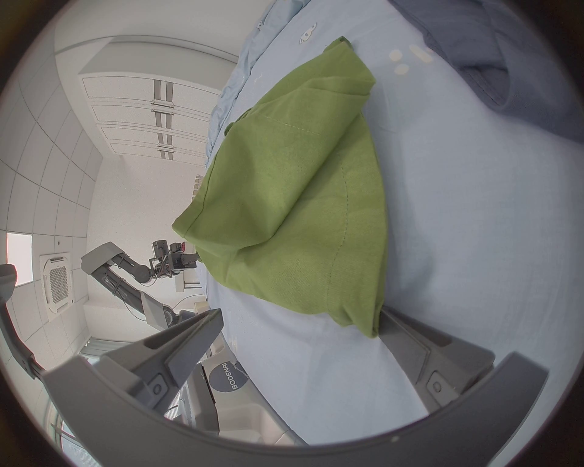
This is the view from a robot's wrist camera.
the point at column 160, row 196 camera distance = 2272 mm
the point at column 404, row 173/the point at column 188, row 303 farther from lens = the point at column 188, row 303
farther one between the point at column 211, row 173 and the point at column 174, row 319 = the point at column 174, row 319
